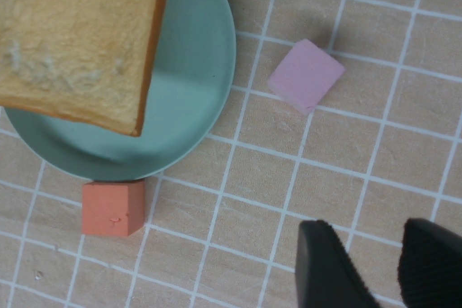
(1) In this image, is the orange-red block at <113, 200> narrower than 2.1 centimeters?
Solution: No.
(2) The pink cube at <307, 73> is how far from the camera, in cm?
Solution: 26 centimeters.
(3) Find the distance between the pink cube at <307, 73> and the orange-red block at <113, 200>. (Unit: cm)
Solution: 16 centimeters.
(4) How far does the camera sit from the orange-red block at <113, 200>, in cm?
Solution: 28 centimeters.
